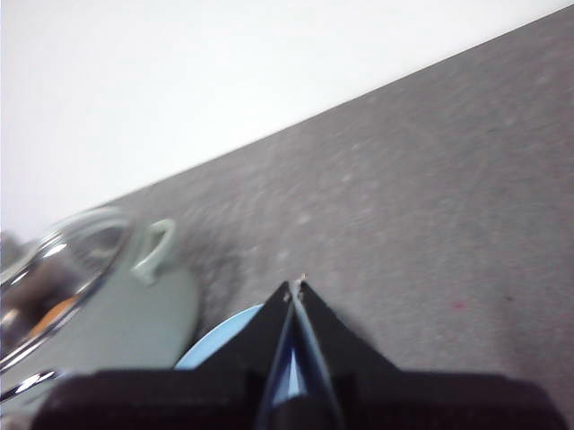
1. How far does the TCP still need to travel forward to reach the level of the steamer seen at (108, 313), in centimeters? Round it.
Roughly 17 centimeters ahead of the tips.
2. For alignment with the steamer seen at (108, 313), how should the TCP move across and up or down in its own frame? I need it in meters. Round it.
It's 0.16 meters to the left and 0.13 meters down.
